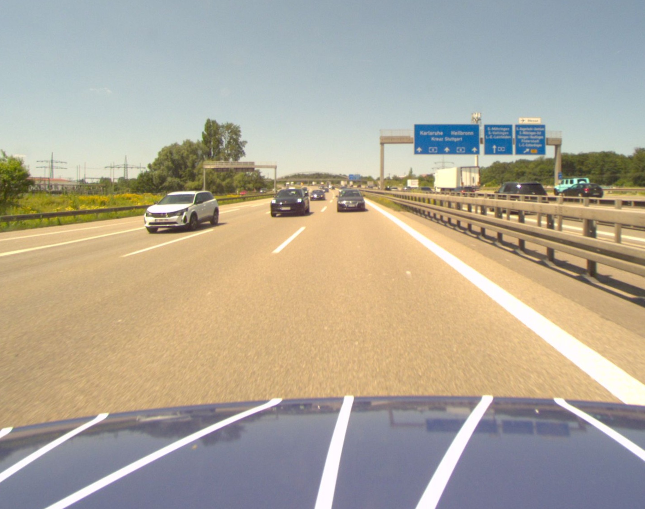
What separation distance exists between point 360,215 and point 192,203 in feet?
32.2

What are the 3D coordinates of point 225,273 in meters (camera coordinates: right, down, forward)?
(-1.91, 0.34, 8.65)

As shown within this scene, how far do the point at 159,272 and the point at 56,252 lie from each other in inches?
239

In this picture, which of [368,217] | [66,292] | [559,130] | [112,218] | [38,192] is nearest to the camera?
[66,292]

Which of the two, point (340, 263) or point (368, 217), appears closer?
point (340, 263)

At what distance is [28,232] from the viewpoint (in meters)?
21.2

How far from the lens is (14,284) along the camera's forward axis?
862 centimetres

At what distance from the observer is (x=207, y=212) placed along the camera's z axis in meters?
18.3

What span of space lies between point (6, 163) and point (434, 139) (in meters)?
45.0

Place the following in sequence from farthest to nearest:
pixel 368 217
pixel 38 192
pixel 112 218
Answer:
pixel 38 192, pixel 112 218, pixel 368 217

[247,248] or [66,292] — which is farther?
[247,248]

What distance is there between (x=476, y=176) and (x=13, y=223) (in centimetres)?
4750

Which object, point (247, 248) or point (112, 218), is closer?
point (247, 248)

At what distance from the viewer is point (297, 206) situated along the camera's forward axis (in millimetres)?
22983

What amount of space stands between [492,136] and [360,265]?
169 ft

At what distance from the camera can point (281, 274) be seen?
328 inches

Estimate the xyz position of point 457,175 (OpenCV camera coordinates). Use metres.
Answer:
(19.45, -11.20, 55.89)

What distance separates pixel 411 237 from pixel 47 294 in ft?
30.6

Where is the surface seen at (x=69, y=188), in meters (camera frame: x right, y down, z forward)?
(-21.80, -5.89, 36.75)

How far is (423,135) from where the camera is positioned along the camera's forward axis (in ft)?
175

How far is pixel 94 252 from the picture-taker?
12560 millimetres

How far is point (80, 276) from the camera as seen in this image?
9109 millimetres

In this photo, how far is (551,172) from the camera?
53470 millimetres
